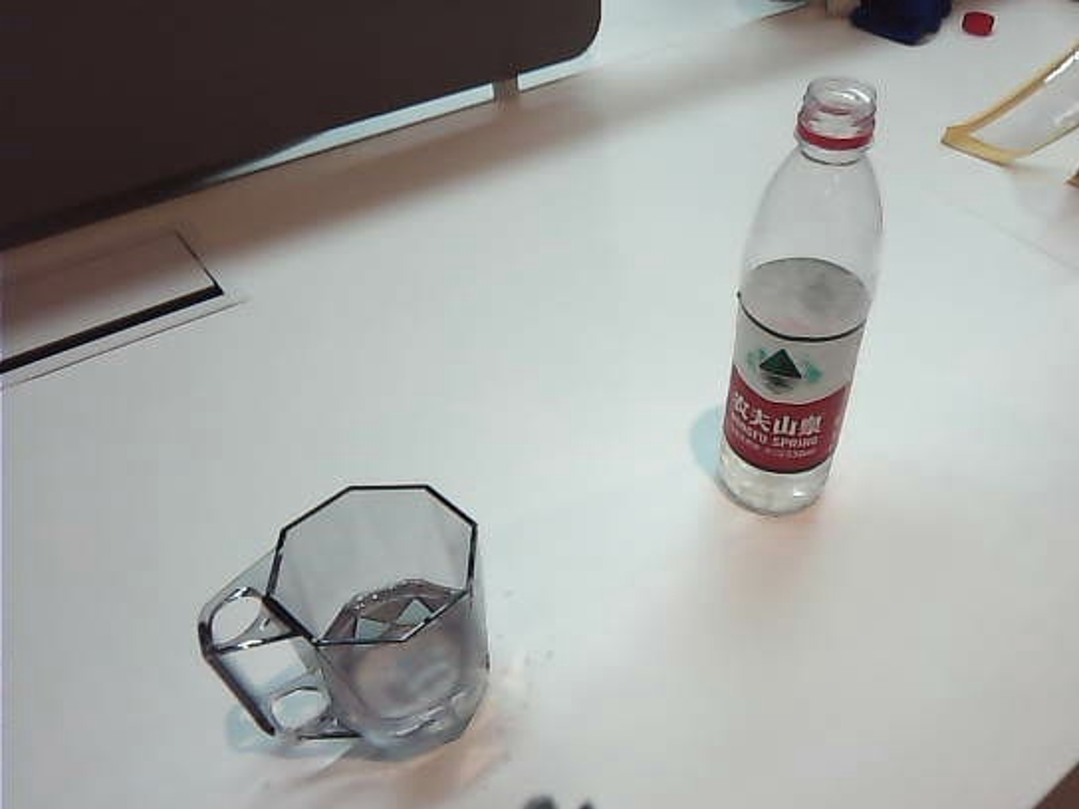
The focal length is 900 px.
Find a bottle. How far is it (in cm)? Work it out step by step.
Pixel: (808, 272)
Edges: (741, 286), (869, 305)
Span in the image = √((869 − 741)² + (305 − 286)²) = 129 px
Actual span ≈ 5.9 cm
Depth = focal length × actual span ÷ span in the image = 900 × 5.9 ÷ 129 = 41.2 cm
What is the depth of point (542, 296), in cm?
63.3
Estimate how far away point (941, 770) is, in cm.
40.8
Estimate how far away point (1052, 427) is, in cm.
56.3
